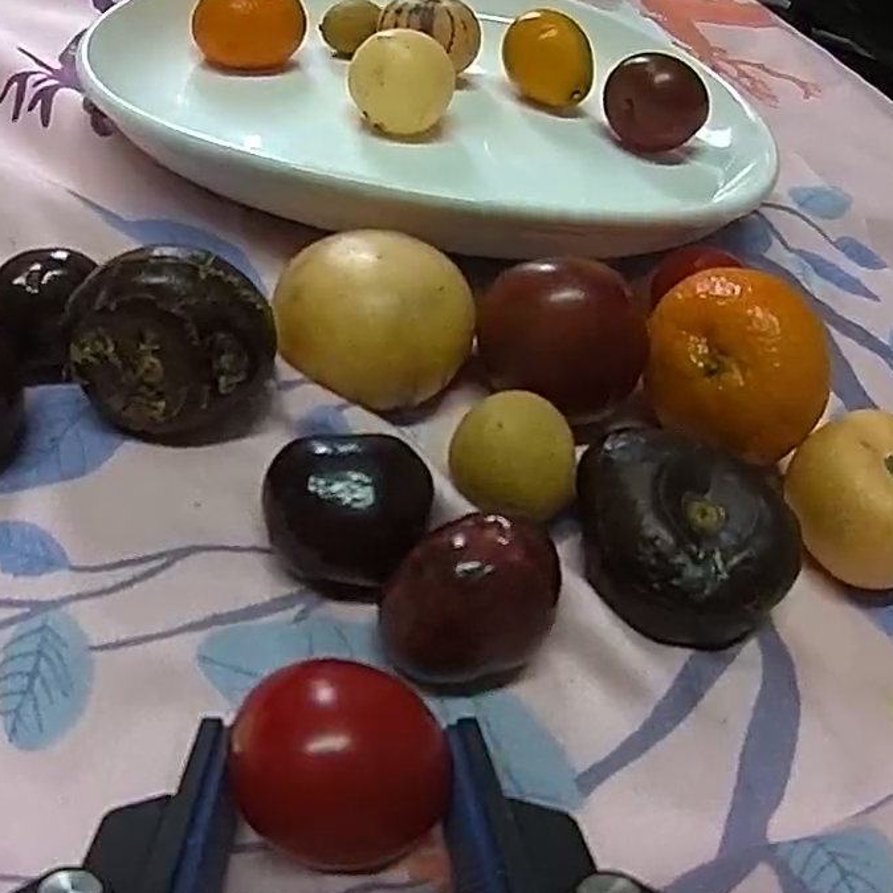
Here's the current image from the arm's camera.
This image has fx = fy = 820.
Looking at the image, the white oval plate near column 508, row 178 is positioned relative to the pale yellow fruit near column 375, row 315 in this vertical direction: up.
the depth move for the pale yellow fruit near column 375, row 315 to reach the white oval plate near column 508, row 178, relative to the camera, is farther
